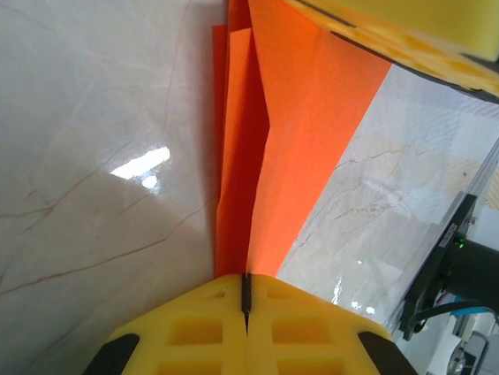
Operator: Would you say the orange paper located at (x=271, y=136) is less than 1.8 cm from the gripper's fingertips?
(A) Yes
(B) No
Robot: B
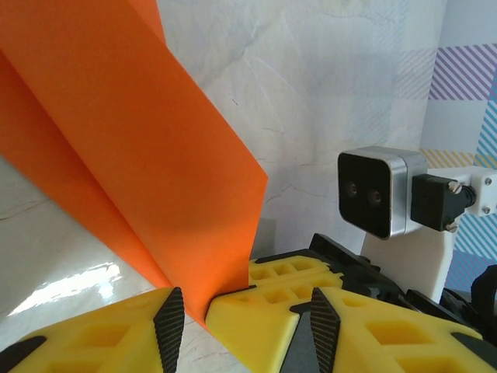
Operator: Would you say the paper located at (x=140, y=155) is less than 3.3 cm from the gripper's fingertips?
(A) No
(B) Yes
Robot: A
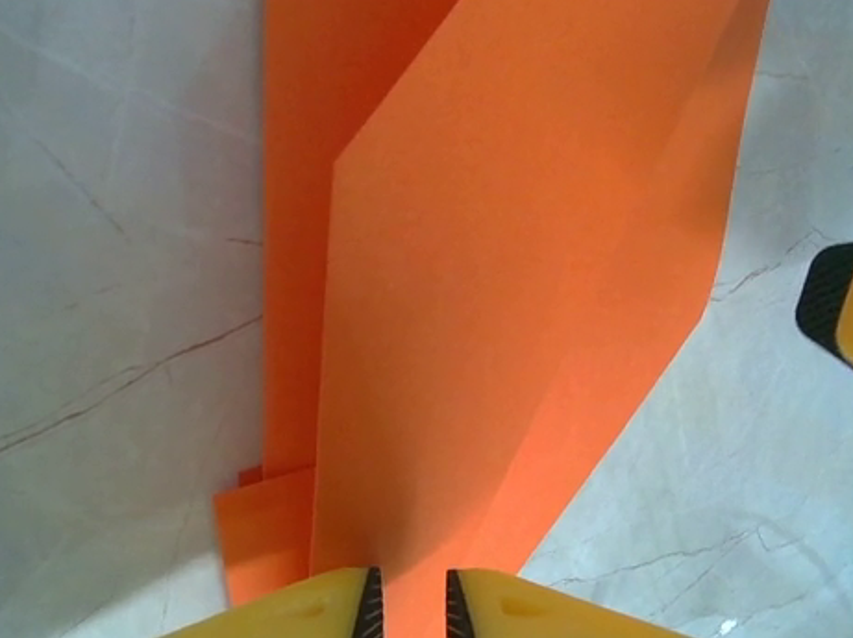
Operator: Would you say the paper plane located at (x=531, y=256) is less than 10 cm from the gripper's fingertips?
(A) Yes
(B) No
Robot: A
